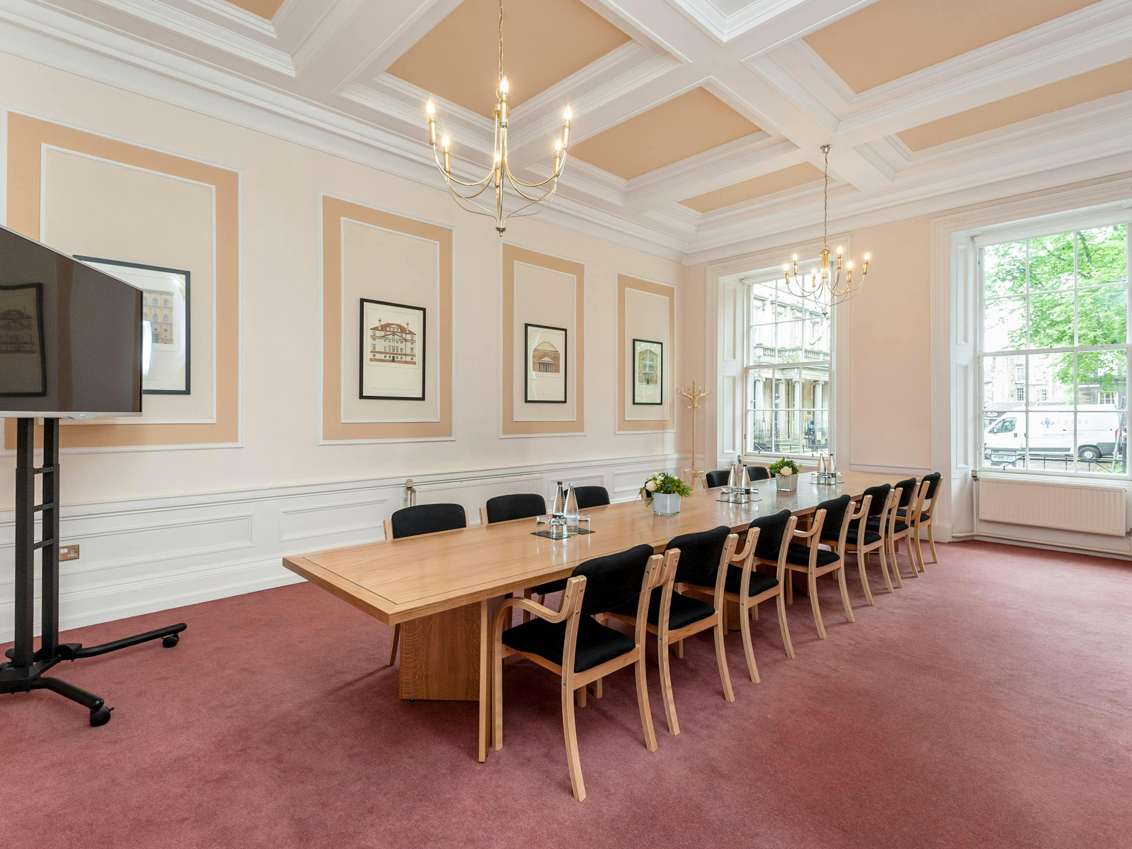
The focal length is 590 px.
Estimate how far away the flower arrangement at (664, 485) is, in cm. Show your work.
Edge pixels: (642, 488), (691, 489)
Actual size: about 29.0 cm
Size in pixels = sqrt((691 - 642)^2 + (489 - 488)^2) = 49 px
Distance from the camera = focal length * actual size / size in pixels = 590 * 29.0 / 49 = 349.2 cm
